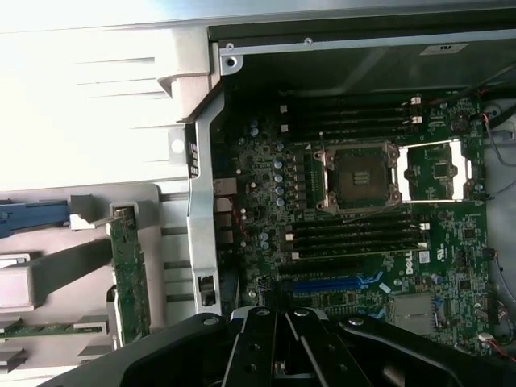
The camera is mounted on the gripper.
From the image, the width of the CPU socket at (359, 183) is estimated at 8cm.
The scene depth at the CPU socket at (359, 183) is 35cm.
The distance between the camera and the motherboard at (350, 197) comes out to 35cm.
